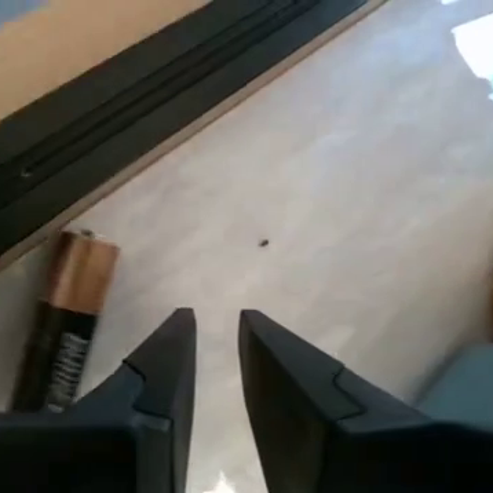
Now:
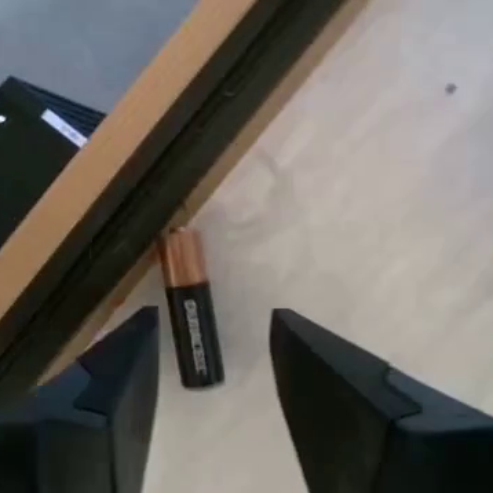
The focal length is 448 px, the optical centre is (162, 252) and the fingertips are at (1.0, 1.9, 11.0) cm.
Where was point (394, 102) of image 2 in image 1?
[212, 239]
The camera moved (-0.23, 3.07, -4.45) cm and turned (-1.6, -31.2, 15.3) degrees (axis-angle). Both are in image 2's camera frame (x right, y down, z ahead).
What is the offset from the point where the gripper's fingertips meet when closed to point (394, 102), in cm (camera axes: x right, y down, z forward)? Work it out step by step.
In image 1: (212, 239)
Lens distortion: small
Corrected for the turn = (212, 239) rotated by (1.6, 31.2, -15.3) degrees = (494, 167)
Shift in x = 494 - 394 = 100 px
Pixels from centre = 494 - 162 = 332 px
Depth = (focal length × move right - pixels from centre × move ahead) / shift = (448 × (-0.23) - 332 × (-4.45)) / 100 = (-103.04 - (-1477.4)) / 100 = 1374.36 / 100 = 13.7 cm
Right of the camera = (x - centre x) × depth / focal length = (394 - 162) × 13.7 / 448 = 7.1 cm
Down from the camera = (y - centre y) × depth / focal length = (102 - 252) × 13.7 / 448 = -4.6 cm
From the fingertips = (right, down, depth) - fingertips = (7.1, -4.6, 13.7) - (1.0, 1.9, 11.0) = (6.1, -6.5, 2.7) cm
Between the fingers? no
